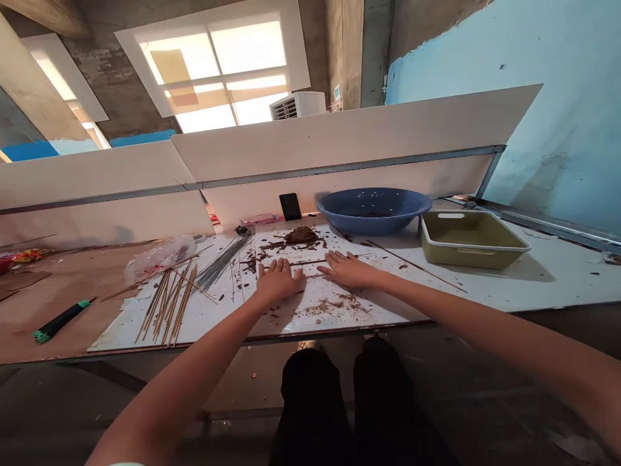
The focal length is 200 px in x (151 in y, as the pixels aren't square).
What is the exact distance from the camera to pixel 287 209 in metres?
0.930

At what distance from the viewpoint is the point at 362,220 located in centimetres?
73.4

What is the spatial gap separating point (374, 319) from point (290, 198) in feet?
2.286

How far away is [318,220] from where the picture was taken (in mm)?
936

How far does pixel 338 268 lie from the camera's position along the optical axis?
19.59 inches

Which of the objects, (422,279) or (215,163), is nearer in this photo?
(422,279)

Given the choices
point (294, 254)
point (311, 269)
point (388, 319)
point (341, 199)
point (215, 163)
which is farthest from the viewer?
point (341, 199)

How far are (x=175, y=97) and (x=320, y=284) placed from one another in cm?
496.2

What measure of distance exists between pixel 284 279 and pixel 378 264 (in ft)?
0.894

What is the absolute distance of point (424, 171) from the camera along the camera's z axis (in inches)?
38.10

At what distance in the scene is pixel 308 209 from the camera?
3.884ft

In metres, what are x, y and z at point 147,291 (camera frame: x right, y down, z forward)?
(-0.489, 0.234, 0.550)

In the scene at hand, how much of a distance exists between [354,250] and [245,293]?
0.369 meters

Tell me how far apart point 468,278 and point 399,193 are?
0.482 m

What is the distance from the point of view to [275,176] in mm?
775

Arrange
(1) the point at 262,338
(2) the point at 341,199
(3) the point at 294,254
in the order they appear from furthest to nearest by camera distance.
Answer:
(2) the point at 341,199 > (3) the point at 294,254 > (1) the point at 262,338

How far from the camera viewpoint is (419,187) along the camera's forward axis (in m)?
1.042

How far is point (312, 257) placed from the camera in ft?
2.089

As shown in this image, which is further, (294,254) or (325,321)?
(294,254)

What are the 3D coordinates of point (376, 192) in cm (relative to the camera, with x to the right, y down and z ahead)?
(26.5, -22.2, 85.9)

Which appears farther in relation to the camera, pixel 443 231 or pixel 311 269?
pixel 443 231

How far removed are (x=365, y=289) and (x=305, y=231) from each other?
0.340 meters

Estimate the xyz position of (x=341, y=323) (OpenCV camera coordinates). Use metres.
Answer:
(0.059, 0.238, 0.407)
